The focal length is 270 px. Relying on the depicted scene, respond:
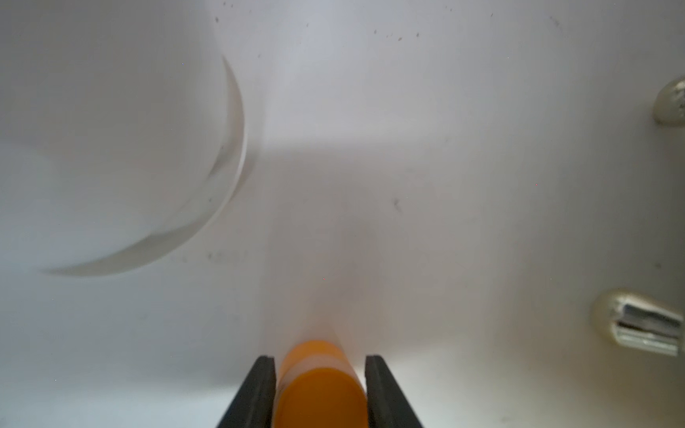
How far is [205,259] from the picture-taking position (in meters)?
0.12

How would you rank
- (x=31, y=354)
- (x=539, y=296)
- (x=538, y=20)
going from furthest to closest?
(x=538, y=20) → (x=539, y=296) → (x=31, y=354)

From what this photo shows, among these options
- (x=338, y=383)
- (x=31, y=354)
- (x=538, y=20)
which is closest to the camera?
(x=338, y=383)

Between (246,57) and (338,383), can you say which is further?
(246,57)

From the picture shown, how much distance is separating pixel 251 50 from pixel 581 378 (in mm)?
226

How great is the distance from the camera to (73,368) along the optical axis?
0.334 ft

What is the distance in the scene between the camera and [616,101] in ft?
0.56

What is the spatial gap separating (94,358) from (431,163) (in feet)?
0.58

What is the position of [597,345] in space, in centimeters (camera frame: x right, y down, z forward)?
(12.7, 6.1, 14.2)

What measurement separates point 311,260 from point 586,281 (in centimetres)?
14.3

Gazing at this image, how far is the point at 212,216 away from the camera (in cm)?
11.9

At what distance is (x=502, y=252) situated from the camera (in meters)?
0.14

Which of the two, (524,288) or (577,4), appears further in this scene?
(577,4)

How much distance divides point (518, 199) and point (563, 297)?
2.00 inches

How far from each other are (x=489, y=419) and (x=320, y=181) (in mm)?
131

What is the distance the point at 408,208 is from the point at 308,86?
3.09 inches

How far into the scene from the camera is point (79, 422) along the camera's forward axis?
100 mm

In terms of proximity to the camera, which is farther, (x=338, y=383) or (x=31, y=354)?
(x=31, y=354)

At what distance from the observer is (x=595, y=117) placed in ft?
0.54

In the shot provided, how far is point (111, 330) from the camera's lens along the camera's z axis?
0.349 feet

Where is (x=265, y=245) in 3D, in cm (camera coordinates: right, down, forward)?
(-3.6, 1.4, 12.3)

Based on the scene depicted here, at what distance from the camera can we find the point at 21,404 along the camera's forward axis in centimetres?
9.7

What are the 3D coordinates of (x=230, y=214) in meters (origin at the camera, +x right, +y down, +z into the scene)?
(-0.053, 0.000, 0.122)
